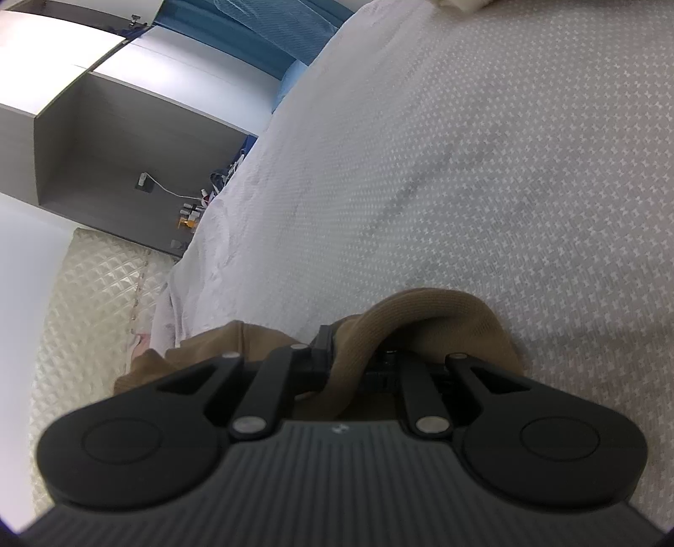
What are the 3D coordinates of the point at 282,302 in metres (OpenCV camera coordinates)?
(-0.063, 0.040, 0.307)

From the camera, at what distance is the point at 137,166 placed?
4.162 feet

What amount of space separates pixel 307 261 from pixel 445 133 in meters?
0.17

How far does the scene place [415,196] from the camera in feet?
0.61

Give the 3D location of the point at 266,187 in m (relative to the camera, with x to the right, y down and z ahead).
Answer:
(-0.124, -0.119, 0.474)

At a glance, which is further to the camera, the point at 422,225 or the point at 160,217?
the point at 160,217

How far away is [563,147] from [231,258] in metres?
0.52

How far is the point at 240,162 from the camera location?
1165mm

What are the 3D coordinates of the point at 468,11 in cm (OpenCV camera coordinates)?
(10.2, -20.8, 18.2)

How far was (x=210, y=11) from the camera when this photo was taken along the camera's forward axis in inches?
52.53

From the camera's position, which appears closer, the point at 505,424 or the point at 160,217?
the point at 505,424

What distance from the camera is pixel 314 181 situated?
0.32m

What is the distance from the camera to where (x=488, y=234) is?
0.14m

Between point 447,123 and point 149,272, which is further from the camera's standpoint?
point 149,272

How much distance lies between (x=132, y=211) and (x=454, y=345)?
60.85 inches

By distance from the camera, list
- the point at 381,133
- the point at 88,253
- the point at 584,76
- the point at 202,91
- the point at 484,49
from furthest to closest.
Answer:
the point at 202,91 > the point at 88,253 > the point at 381,133 > the point at 484,49 > the point at 584,76

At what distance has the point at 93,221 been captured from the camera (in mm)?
1039

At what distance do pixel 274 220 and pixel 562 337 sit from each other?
1.169 feet

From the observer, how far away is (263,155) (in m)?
0.56

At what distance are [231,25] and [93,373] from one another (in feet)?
6.55

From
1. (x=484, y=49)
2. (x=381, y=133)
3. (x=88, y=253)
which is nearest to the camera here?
(x=484, y=49)

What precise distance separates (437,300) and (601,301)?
0.216ft

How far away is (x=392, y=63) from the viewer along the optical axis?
0.26 metres
